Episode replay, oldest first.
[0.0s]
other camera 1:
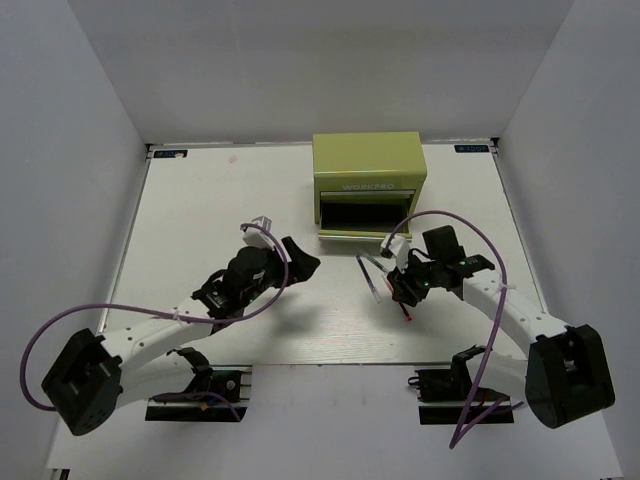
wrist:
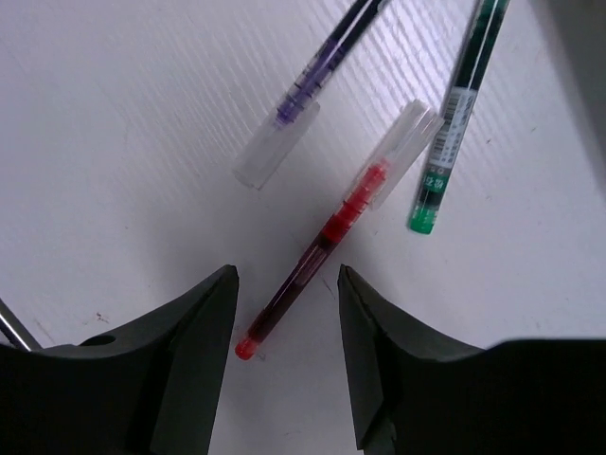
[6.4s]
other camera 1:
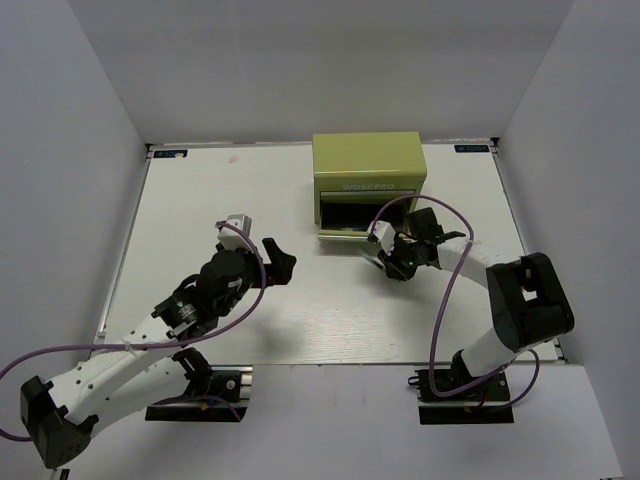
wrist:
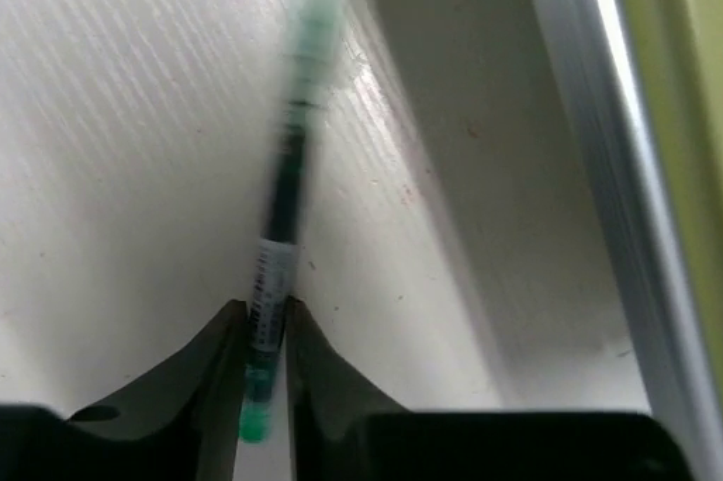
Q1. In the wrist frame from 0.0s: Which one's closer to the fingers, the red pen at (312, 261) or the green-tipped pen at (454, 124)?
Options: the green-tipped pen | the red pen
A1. the red pen

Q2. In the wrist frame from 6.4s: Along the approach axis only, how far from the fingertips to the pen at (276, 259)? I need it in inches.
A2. 0.2 inches.

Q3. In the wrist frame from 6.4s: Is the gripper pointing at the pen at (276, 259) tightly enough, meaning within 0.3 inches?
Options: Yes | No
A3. No

